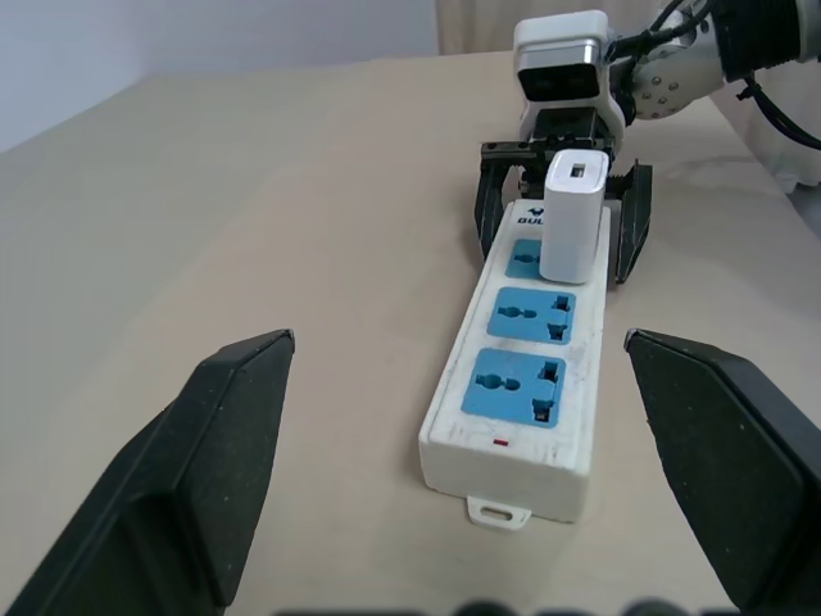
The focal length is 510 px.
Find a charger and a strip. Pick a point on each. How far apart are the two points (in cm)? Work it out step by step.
Charger: at (575, 212), depth: about 20.9 cm
Strip: at (526, 411), depth: about 18.2 cm
Difference in the image plane: about 8.1 cm
Depth difference = 20.9 - 18.2 = 2.7 cm
Distance = sqrt(difference in the image plane^2 + depth difference^2) = sqrt(8.1^2 + 2.7^2) = 8.5 cm
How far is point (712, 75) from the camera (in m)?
0.306
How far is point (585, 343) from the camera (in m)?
0.203
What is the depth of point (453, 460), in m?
0.182
